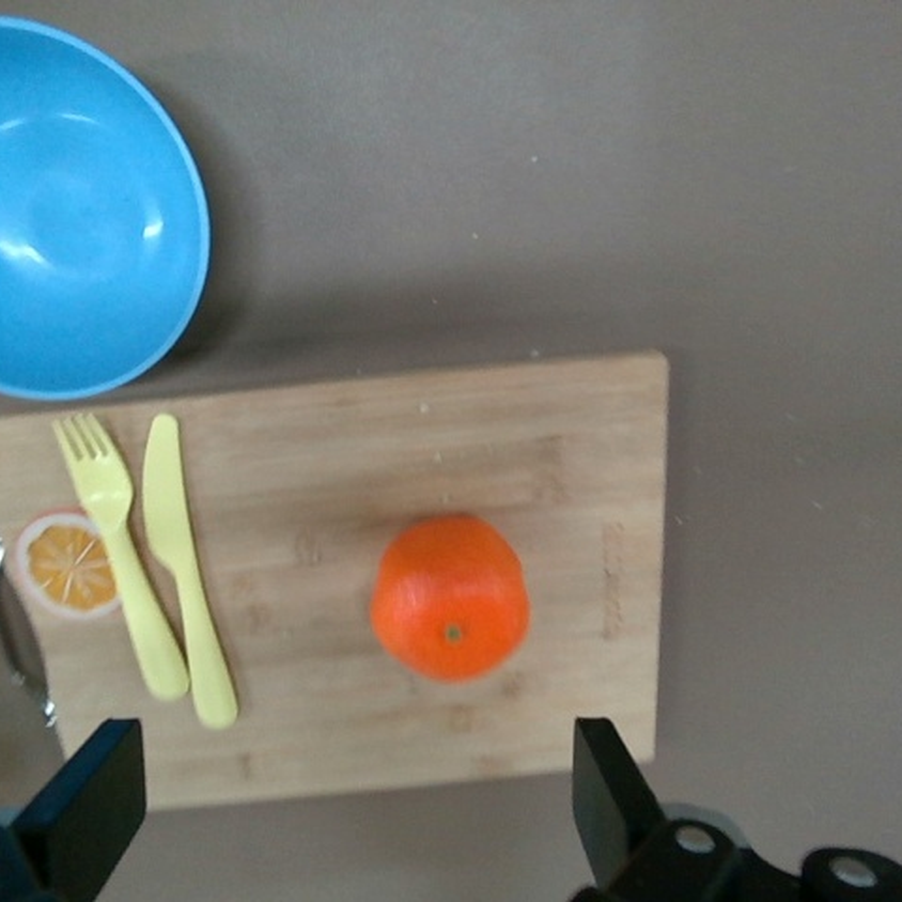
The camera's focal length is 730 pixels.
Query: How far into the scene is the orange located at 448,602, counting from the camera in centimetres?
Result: 30.9 centimetres
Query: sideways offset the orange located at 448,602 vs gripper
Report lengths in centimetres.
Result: right 2.8 centimetres
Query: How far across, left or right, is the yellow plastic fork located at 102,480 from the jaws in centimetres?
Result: left 13.2 centimetres
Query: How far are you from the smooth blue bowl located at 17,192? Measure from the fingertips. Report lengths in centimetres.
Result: 26.5 centimetres
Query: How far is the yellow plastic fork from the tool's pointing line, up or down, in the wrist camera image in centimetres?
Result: up 3.7 centimetres
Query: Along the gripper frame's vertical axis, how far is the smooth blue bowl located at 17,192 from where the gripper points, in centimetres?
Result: up 16.0 centimetres
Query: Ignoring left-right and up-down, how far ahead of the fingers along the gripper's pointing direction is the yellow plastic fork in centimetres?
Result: 17.8 centimetres
